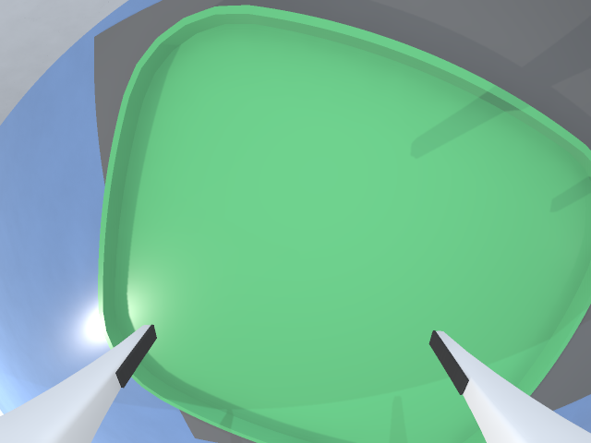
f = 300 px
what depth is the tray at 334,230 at 14.8cm
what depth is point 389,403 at 16.7cm
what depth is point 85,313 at 20.5cm
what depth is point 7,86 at 40.2cm
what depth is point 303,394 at 17.5cm
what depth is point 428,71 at 12.0cm
